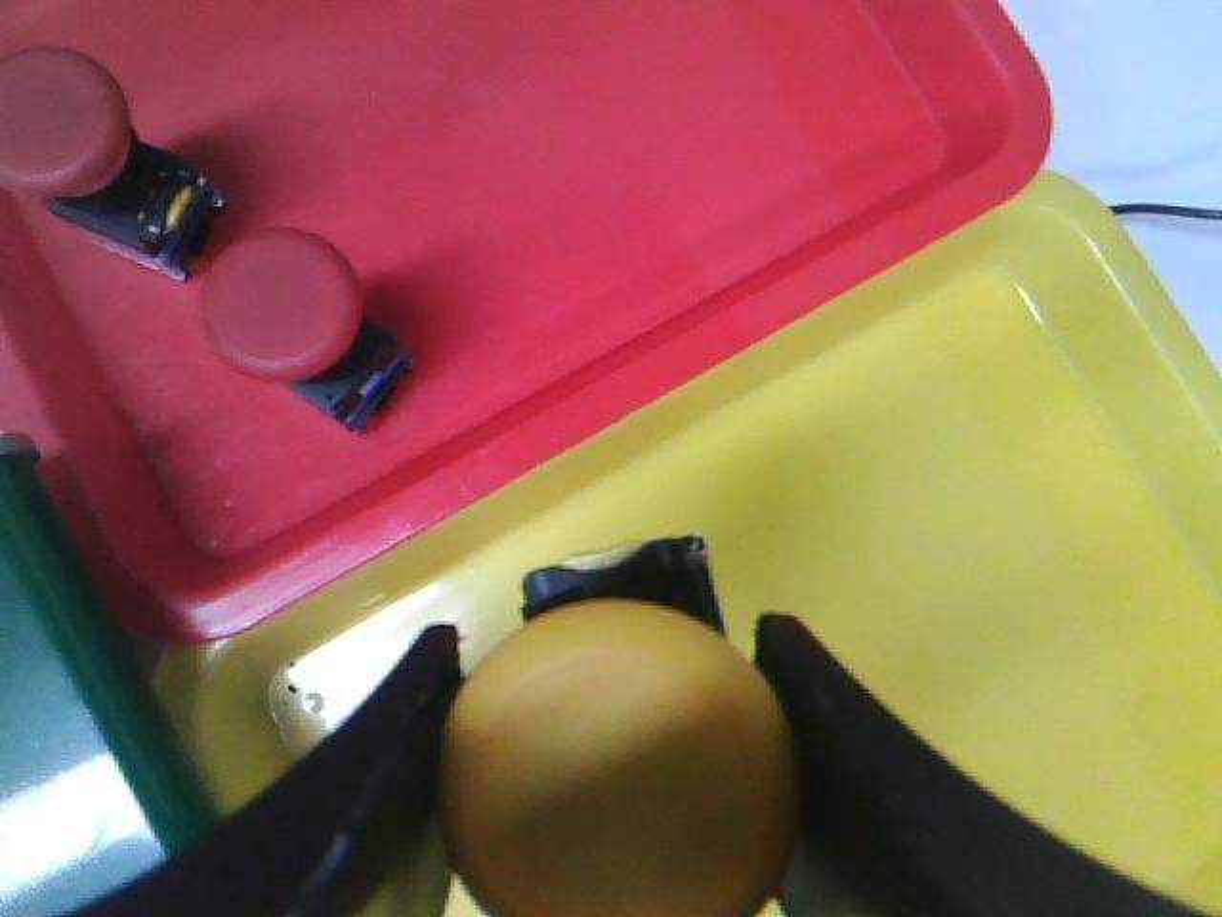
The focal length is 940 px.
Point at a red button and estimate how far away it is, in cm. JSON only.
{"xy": [65, 128], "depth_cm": 23.3}
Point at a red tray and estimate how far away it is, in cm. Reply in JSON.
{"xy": [579, 199], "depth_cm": 32.0}
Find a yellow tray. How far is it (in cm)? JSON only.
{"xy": [961, 469], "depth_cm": 31.4}
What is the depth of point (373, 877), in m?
0.07
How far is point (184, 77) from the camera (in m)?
0.32
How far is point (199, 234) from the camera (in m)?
0.30
